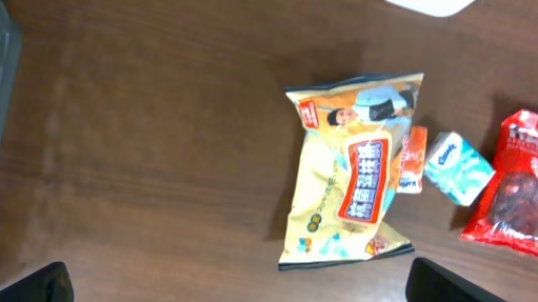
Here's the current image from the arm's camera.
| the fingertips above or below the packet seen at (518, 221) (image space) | below |
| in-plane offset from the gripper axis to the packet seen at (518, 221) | right: 31.4 cm, down: 16.1 cm |
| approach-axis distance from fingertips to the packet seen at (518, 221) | 24.4 cm |
